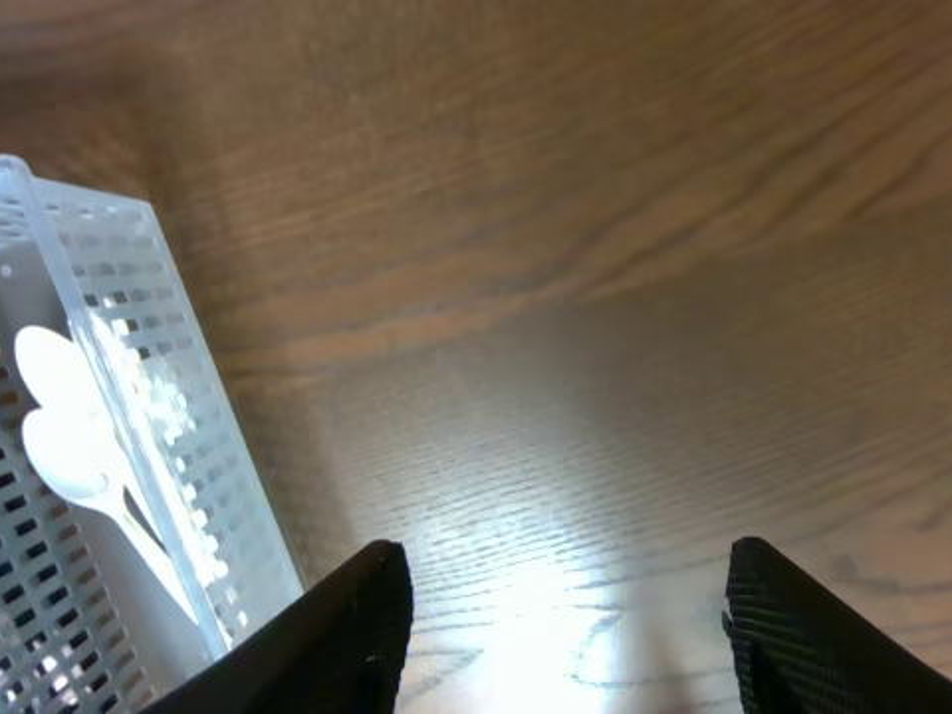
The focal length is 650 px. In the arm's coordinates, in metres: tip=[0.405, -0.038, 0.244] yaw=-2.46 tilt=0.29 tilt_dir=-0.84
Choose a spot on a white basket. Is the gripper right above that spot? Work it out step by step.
White basket: at (62, 633)
Spot straight below the gripper: (565, 355)
Error right in the picture ~ -0.263 m
Error up in the picture ~ -0.146 m
Picture right, in the arm's axes = (cos(yaw), sin(yaw)) = (cos(-2.46), sin(-2.46)) = (-0.777, -0.630)
Picture up, in the arm's axes = (-sin(yaw), cos(yaw)) = (0.630, -0.777)
Move = error right * picture right + error up * picture up = -0.263 * (-0.777, -0.630) + (-0.146) * (0.630, -0.777) = (0.112, 0.279) m
Goal = tip + move = (0.405, -0.038) + (0.112, 0.279) = (0.517, 0.241) m
Length of the move = sqrt(0.112**2 + 0.279**2) = 0.301 m
Lined up (within 0.02 m)? 0.301 >= 0.02, so no
